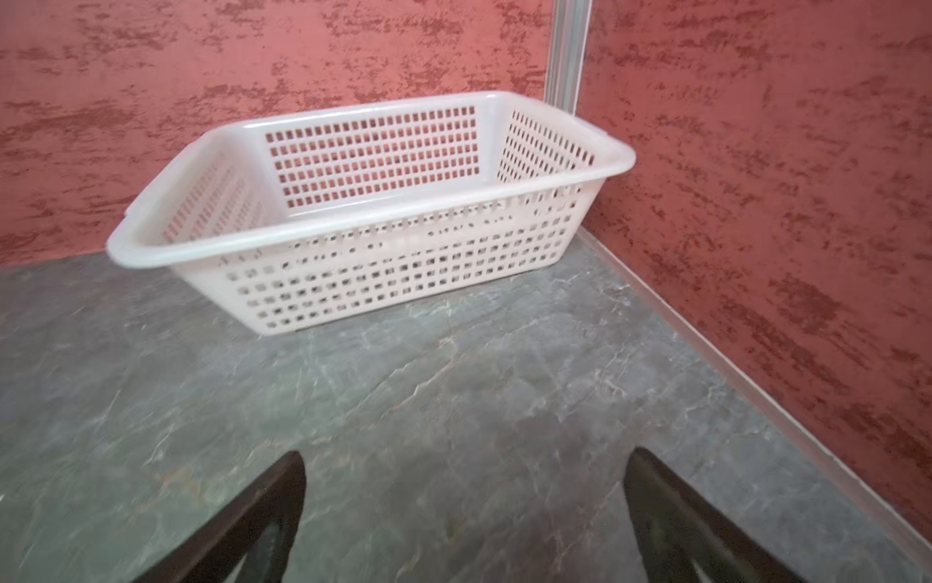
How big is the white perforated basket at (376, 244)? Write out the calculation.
Actual span ≈ 32.6 cm
Edge pixels: (109, 255), (634, 159)
Span in the image = sqrt((634 - 109)^2 + (255 - 159)^2) = 534 px
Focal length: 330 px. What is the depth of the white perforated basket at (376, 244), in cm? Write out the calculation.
Distance from the camera = focal length * actual span / span in the image = 330 * 32.6 / 534 = 20.1 cm
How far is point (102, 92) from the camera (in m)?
0.324
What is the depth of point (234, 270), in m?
0.196
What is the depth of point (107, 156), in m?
0.354
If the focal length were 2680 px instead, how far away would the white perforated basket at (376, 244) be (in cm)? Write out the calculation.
Distance from the camera = focal length * actual span / span in the image = 2680 * 32.6 / 534 = 163.6 cm
